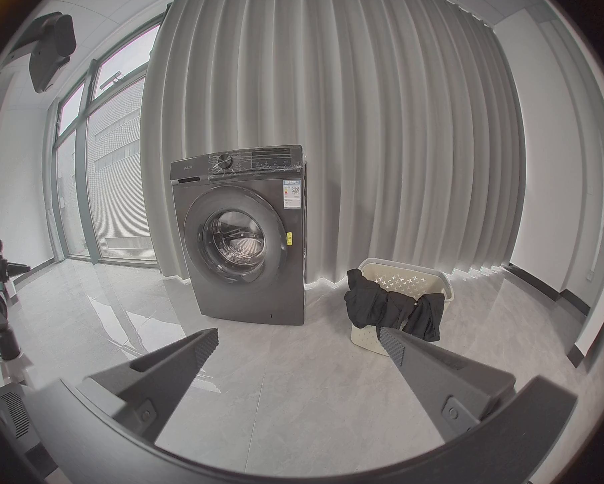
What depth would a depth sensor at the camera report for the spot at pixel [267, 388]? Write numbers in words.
Fifty-three centimetres.

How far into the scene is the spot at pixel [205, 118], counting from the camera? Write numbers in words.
Ninety-one centimetres.

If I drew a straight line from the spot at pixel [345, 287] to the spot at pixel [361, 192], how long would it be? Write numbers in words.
Sixty-six centimetres.

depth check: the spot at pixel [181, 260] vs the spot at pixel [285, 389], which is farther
The spot at pixel [181, 260].

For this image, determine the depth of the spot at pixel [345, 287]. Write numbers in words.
One hundred twenty centimetres.

